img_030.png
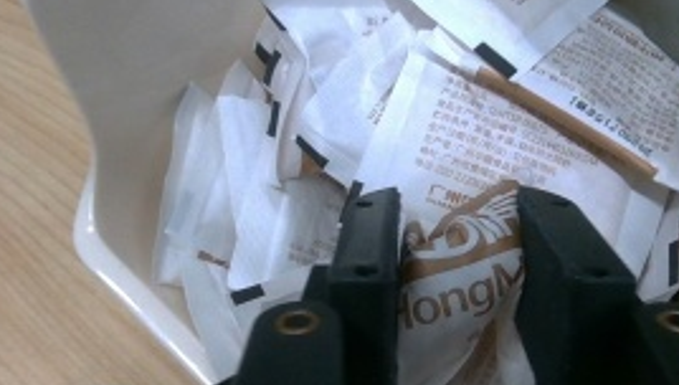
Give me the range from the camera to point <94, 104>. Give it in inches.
About 4.9 in from the camera.

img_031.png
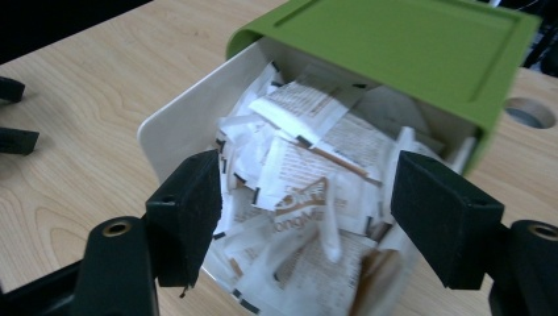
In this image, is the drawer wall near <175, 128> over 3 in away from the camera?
yes

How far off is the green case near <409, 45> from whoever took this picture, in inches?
Close to 6.6 in.

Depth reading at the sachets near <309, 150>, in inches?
About 6.5 in.

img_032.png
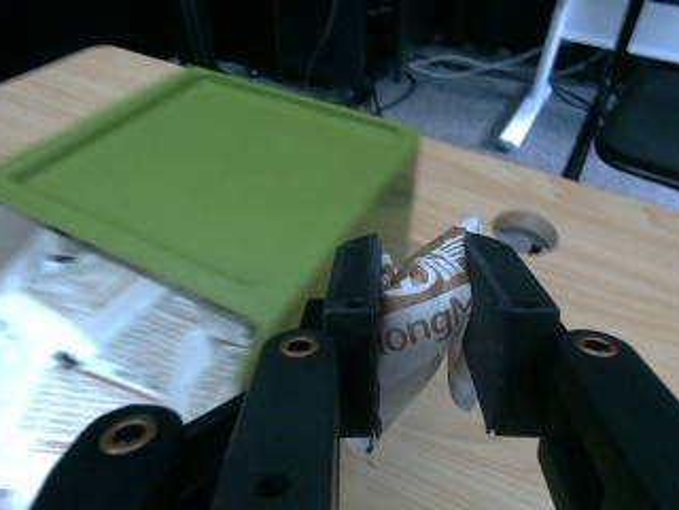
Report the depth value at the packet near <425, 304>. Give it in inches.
Looks like 3.5 in.

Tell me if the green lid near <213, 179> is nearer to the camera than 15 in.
yes

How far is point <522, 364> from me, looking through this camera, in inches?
Close to 2.9 in.

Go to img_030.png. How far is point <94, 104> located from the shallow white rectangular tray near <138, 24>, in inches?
Roughly 0.8 in in a straight line.

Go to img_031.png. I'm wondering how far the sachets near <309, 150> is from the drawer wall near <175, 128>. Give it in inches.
Straight line: 3.1 in.

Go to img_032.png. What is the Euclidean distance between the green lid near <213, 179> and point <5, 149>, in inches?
Close to 13.8 in.

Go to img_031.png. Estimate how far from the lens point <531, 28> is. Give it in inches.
Close to 6.7 in.

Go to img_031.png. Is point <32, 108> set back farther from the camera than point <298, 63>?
yes

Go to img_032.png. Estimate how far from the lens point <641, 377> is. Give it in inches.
I'd estimate 2.4 in.

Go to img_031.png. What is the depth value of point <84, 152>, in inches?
Its depth is about 10.9 in.

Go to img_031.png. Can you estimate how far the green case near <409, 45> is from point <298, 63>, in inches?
~2.9 in

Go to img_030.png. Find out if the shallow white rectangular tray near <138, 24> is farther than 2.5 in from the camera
yes

